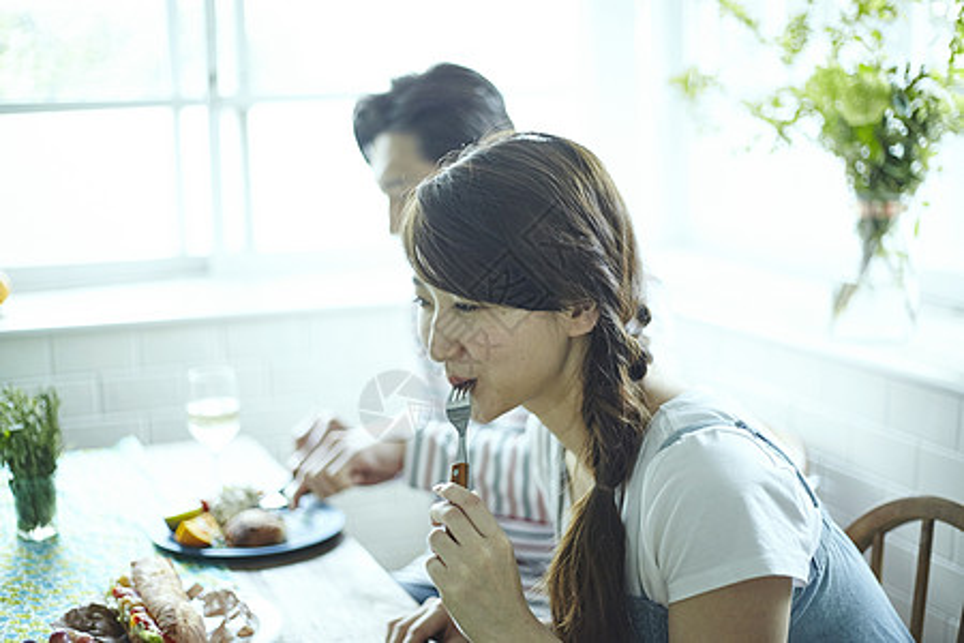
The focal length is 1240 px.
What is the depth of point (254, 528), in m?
1.757
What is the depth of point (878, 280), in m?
2.162
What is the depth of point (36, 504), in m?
1.786
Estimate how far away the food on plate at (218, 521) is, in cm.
178.2
